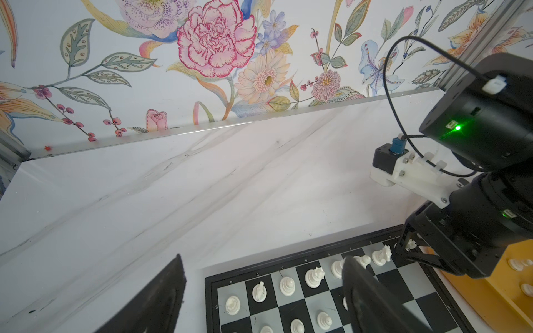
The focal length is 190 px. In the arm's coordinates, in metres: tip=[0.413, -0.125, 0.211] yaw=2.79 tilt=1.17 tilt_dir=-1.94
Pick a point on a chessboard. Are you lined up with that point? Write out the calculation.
Chessboard: at (411, 280)
Going straight down, the gripper lands at: (255, 306)
Offset right in the image ≈ 0.216 m
Offset up in the image ≈ 0.026 m
Image right, in the arm's axes = (cos(yaw), sin(yaw)) = (cos(2.79), sin(2.79)) = (-0.939, 0.344)
Image up, in the arm's axes = (-sin(yaw), cos(yaw)) = (-0.344, -0.939)
Move = offset right × image right + offset up × image up = 0.216 × (-0.939, 0.344) + 0.026 × (-0.344, -0.939) = (-0.212, 0.050) m
New position = tip + move = (0.413, -0.125) + (-0.212, 0.050) = (0.201, -0.075) m
Distance to move = √((-0.212)² + 0.050²) = 0.218 m
Lined up (within 0.02 m)? 0.218 ≥ 0.02, so no
